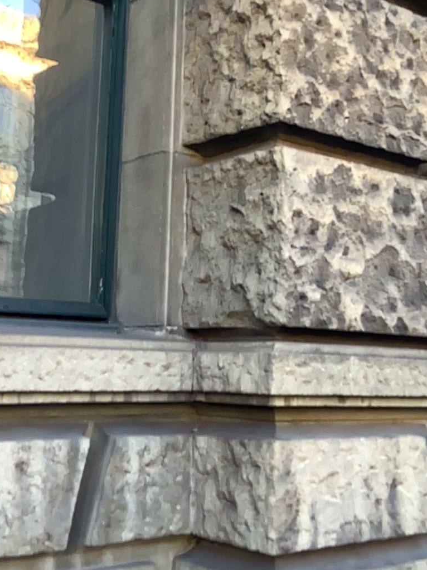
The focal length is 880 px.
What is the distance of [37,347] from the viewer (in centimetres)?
204

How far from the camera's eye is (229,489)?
7.13ft

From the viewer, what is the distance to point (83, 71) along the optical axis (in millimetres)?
3340

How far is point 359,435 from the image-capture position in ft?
7.87

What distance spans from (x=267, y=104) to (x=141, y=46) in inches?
20.8

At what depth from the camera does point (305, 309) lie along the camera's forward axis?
2229mm

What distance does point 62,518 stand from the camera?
81.4 inches

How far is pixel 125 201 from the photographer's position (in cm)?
253

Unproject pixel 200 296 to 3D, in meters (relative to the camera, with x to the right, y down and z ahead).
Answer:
(-0.03, 0.03, 2.32)

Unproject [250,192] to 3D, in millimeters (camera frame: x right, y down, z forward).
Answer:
(96, -239, 2272)

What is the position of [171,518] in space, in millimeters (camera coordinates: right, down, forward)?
(-101, 554, 2190)

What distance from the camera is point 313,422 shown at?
7.69ft

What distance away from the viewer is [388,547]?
238 cm
